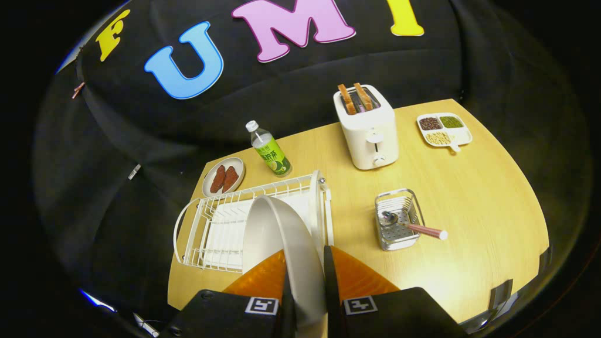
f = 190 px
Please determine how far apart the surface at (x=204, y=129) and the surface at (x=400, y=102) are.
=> 0.851 meters
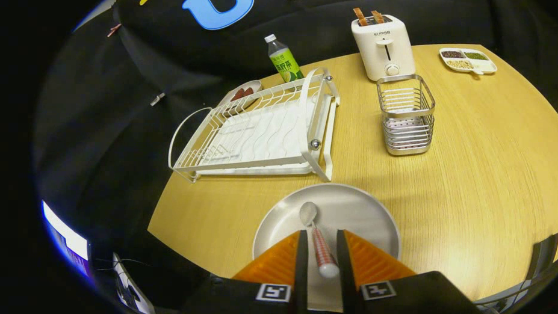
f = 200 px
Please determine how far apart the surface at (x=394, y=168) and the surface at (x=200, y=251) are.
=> 0.418 meters
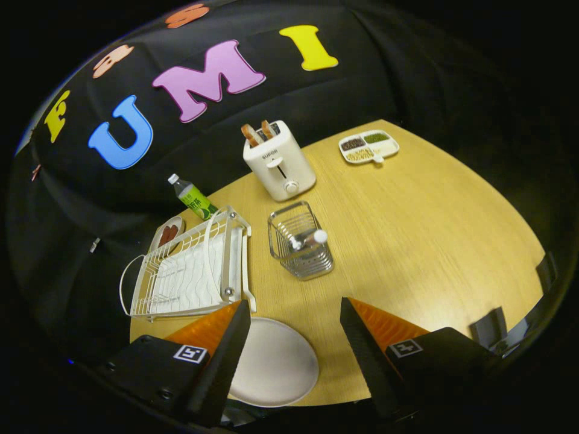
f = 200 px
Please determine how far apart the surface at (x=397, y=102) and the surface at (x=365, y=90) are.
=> 0.189 meters
